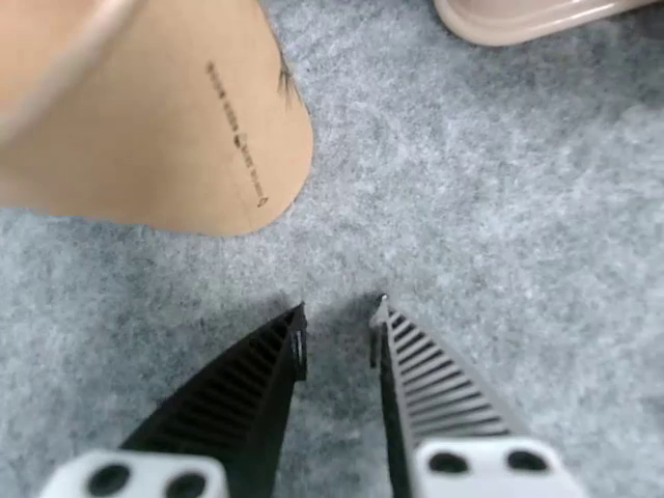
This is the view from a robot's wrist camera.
The estimated depth of point (193, 177) from the camera is 0.082 m.
Judging by eye, point (17, 350) is 0.150 m from the camera.
From the camera's viewpoint, the farther of point (454, 469) and point (548, 211) is point (548, 211).
Along the camera's viewing axis, point (478, 228) is 0.119 m out.
From where the picture was taken, point (591, 206) is about 0.114 m away.
The scene depth at point (451, 49) is 0.128 m.
